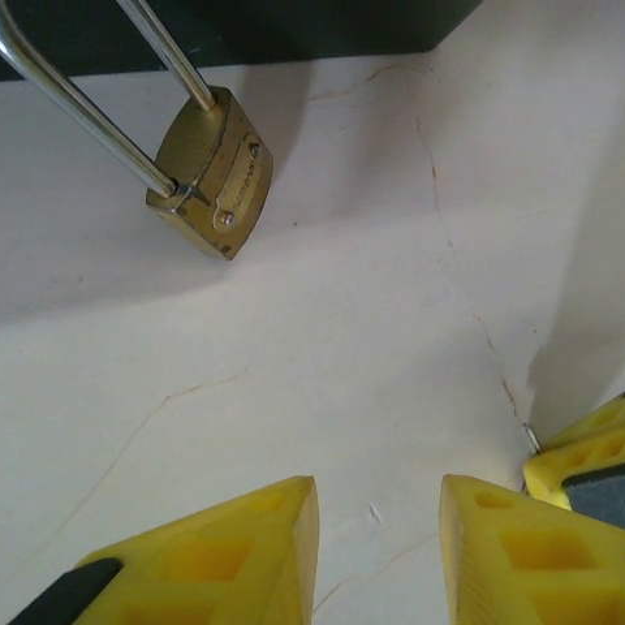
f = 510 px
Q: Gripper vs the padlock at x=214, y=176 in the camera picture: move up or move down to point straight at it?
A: up
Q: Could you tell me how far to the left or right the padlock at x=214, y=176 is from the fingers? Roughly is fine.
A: 34 mm to the left
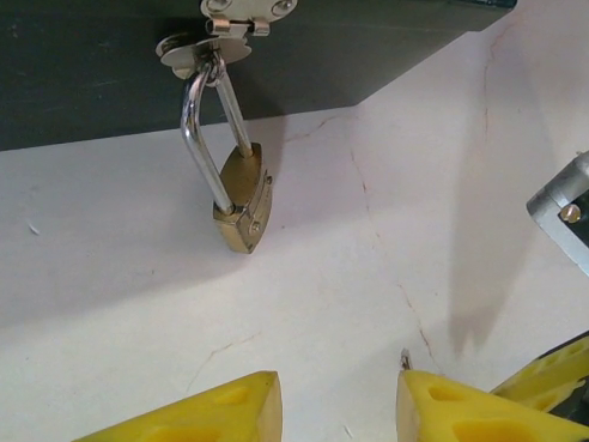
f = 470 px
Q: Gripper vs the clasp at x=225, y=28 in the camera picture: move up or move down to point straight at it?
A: up
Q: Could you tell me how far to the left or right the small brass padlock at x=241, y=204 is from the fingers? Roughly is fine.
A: 30 mm to the left
